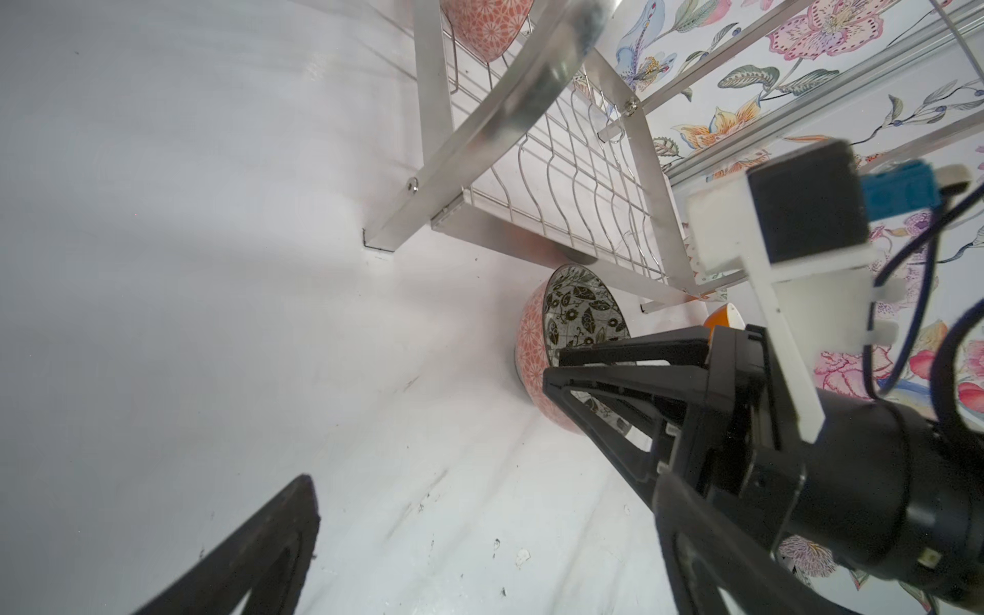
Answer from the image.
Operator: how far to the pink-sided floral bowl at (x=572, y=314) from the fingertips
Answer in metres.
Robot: Around 0.19 m, I'd say.
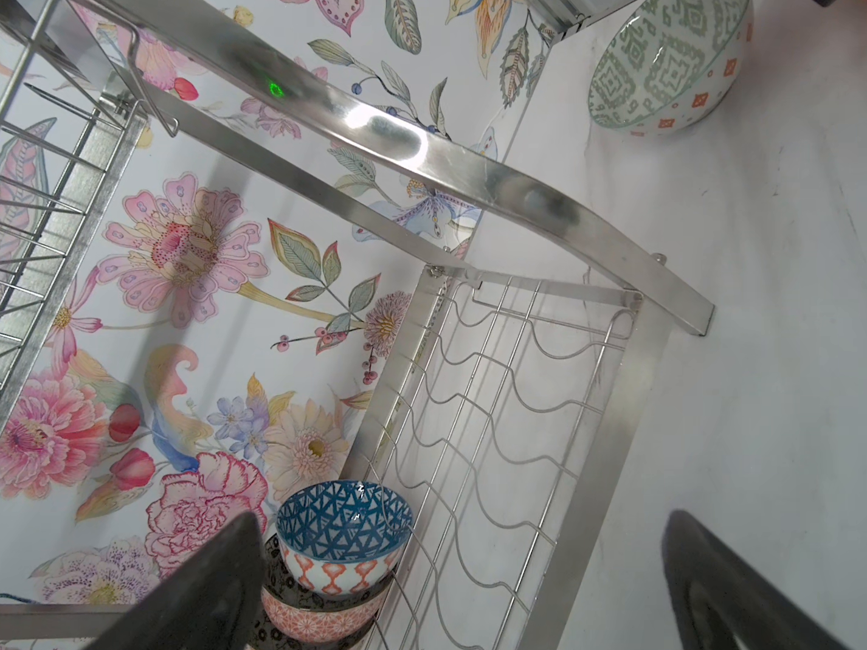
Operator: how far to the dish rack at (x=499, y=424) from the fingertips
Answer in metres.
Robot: Around 0.27 m, I'd say.
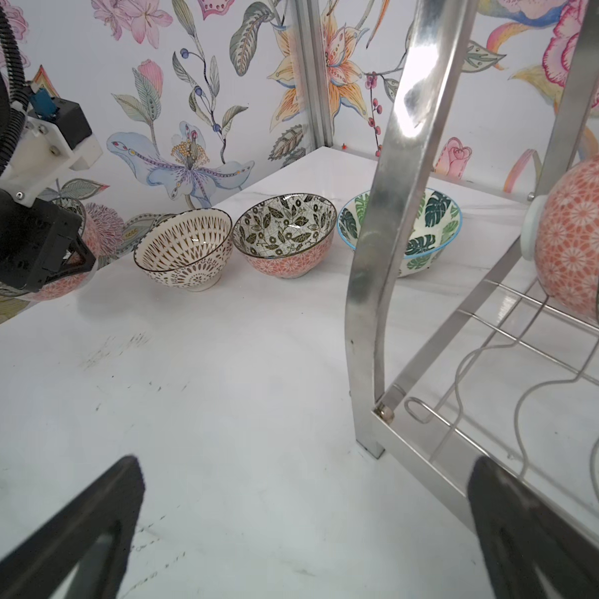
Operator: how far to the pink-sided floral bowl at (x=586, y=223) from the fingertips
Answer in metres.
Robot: Around 0.22 m, I'd say.
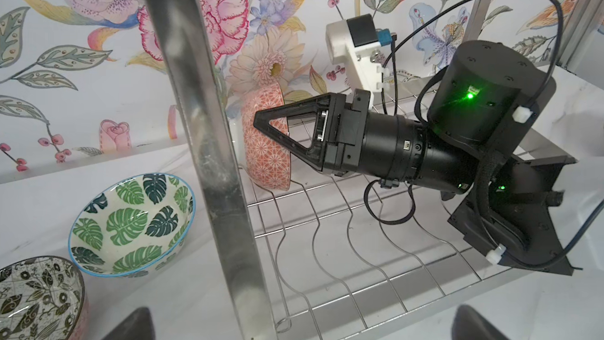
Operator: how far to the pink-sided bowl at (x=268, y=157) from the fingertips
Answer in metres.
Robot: Around 0.21 m, I'd say.
